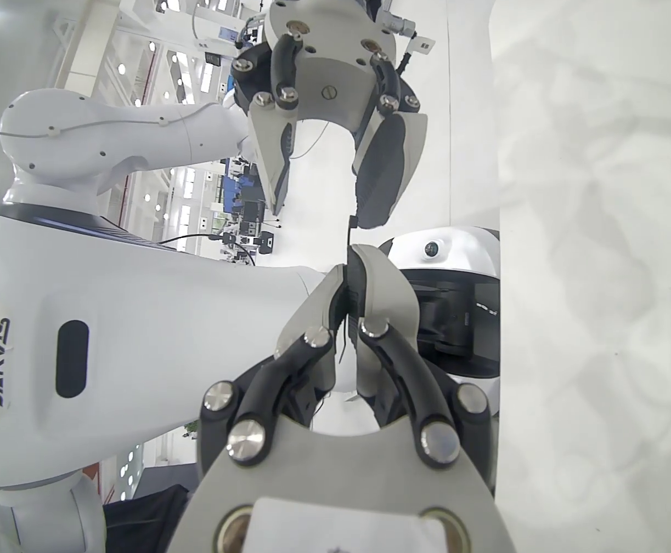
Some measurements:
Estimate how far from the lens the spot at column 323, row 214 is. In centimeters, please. I'd say 259.5 centimeters.
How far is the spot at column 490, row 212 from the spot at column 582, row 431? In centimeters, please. Best guess: 104.4 centimeters.
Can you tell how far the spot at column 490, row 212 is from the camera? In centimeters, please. Looks like 104.9 centimeters.
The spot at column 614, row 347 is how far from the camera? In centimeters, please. 18.1 centimeters from the camera.
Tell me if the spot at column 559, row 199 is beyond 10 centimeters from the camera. Yes
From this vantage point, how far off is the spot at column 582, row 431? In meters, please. 0.195 meters or so.
